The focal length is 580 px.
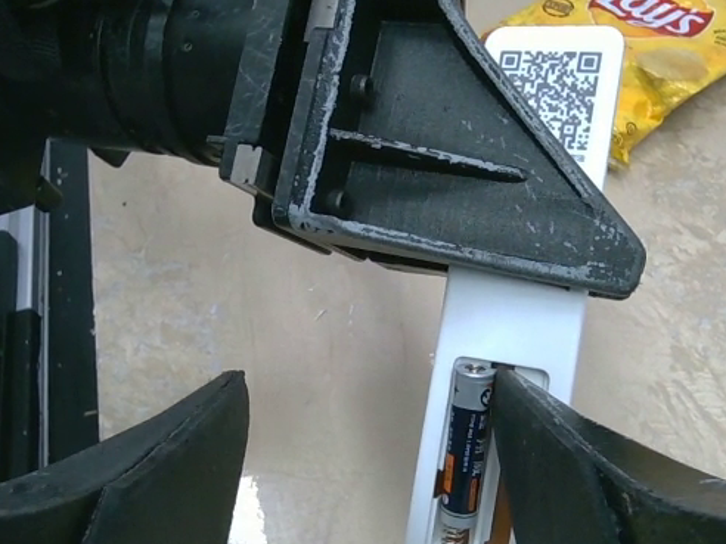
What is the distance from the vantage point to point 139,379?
35.1 centimetres

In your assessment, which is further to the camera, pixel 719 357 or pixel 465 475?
pixel 719 357

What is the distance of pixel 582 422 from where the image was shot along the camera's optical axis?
103 mm

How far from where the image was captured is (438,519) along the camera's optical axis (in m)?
0.14

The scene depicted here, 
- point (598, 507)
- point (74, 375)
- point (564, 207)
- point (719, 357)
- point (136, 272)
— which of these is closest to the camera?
point (598, 507)

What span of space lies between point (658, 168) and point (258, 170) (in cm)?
34.8

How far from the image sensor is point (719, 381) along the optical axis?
311 mm

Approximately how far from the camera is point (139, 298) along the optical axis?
384 mm

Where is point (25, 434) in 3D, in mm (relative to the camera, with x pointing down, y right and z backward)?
(95, -197, -334)

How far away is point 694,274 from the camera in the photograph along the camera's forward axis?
0.35 metres

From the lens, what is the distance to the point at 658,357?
0.32 meters

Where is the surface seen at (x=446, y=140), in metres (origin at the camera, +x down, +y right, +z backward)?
(-0.032, 0.021, -0.146)

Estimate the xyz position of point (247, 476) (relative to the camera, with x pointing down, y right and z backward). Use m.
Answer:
(0.112, -0.063, -0.310)

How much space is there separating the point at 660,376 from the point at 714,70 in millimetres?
218

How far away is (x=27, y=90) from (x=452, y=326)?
15.6 centimetres

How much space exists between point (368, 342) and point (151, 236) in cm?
17.8

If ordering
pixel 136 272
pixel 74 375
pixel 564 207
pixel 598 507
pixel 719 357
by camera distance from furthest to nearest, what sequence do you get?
pixel 136 272 → pixel 74 375 → pixel 719 357 → pixel 564 207 → pixel 598 507

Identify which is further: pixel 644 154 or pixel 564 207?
pixel 644 154

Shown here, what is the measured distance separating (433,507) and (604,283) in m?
0.07

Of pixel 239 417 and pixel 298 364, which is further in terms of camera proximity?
pixel 298 364

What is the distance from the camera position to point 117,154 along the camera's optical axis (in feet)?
0.76

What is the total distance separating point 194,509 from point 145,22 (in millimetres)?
137

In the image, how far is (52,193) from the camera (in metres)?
0.22
